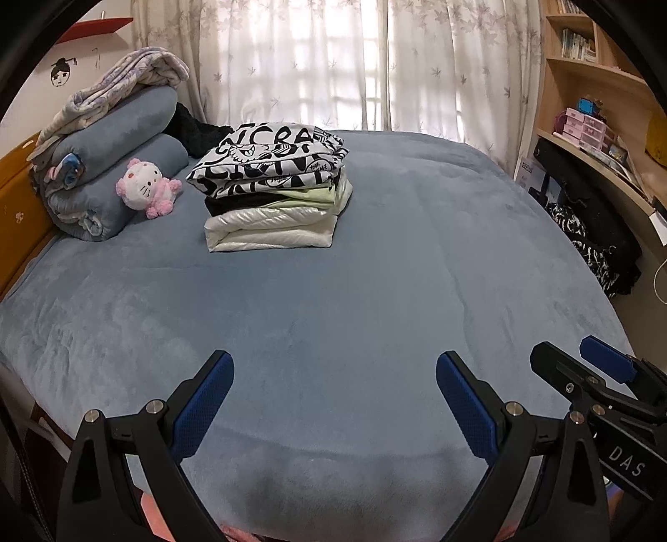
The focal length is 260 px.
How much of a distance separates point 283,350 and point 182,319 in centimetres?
18.4

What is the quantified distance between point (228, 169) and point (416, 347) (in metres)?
0.377

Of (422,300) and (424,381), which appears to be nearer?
(424,381)

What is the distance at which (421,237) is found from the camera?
491mm

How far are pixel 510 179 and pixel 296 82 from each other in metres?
1.100

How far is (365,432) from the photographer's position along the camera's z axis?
24.2 centimetres

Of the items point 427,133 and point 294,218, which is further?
point 427,133

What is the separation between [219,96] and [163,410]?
4.852 ft

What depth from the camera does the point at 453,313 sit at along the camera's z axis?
354 mm

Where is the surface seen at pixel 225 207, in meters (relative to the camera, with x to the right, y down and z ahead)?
(-0.176, -0.124, 0.388)

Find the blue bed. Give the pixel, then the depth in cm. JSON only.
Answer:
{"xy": [333, 300], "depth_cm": 37.6}

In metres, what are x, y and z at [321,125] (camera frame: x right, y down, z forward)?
(-0.057, -0.833, 1.178)

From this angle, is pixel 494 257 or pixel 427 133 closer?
pixel 494 257

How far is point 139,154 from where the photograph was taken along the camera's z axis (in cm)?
66.0

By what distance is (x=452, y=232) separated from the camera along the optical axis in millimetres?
510

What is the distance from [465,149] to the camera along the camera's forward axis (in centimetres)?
99.7

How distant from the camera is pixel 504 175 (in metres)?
0.813

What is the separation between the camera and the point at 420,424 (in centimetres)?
24.2

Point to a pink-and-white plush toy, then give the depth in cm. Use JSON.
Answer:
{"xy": [146, 187], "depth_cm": 57.4}

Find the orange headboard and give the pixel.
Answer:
(16, 208)
